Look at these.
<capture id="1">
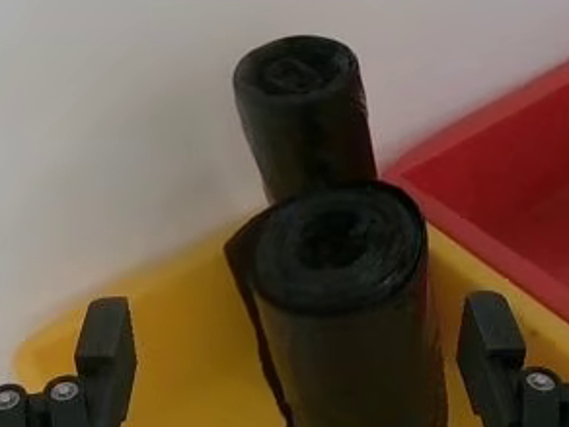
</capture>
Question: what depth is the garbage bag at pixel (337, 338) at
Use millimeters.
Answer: around 174 mm

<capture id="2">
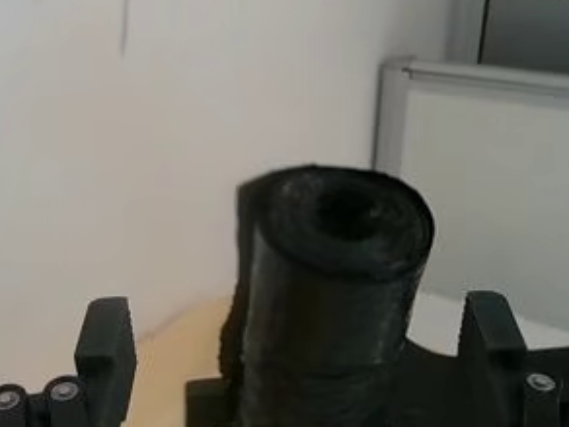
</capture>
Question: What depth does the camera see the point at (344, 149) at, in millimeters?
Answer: around 847 mm

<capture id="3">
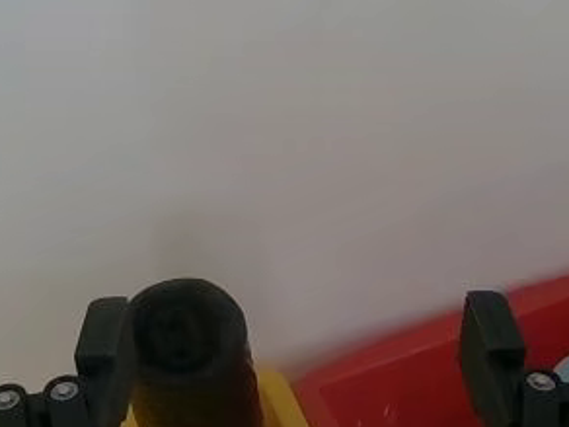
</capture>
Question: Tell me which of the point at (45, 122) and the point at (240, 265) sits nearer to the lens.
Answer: the point at (45, 122)

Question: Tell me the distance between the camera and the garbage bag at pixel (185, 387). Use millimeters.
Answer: around 225 mm

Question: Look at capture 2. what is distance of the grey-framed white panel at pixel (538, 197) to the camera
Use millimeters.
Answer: around 850 mm

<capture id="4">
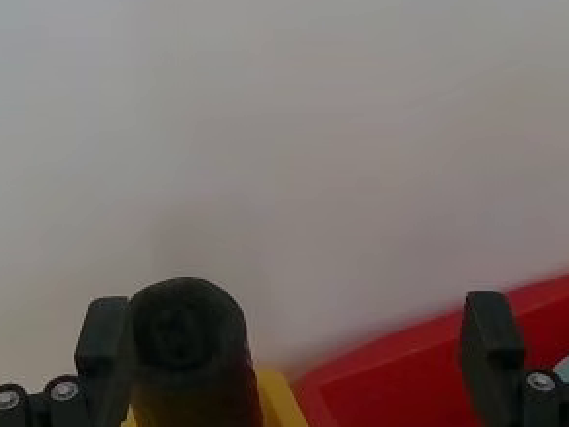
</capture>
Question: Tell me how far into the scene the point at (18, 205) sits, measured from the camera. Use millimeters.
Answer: around 258 mm

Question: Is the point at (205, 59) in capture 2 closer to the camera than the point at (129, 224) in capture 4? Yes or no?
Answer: no

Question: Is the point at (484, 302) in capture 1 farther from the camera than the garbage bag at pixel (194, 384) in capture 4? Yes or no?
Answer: no

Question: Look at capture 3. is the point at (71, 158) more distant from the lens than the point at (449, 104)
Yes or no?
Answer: no

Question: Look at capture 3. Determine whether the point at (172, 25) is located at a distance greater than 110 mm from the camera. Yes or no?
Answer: yes

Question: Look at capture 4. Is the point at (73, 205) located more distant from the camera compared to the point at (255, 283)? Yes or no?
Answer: no

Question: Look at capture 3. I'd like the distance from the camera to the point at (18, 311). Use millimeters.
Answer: around 283 mm

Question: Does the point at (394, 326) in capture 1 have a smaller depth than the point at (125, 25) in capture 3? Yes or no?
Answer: yes

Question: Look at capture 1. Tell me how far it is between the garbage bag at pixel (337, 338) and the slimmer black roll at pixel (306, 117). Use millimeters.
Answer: around 98 mm

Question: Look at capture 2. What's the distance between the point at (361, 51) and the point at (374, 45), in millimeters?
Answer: around 33 mm

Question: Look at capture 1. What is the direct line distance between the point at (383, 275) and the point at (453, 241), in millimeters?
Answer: around 157 mm

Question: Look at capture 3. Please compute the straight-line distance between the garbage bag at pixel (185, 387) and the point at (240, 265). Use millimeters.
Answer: around 89 mm

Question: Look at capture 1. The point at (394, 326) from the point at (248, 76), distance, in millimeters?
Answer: around 122 mm

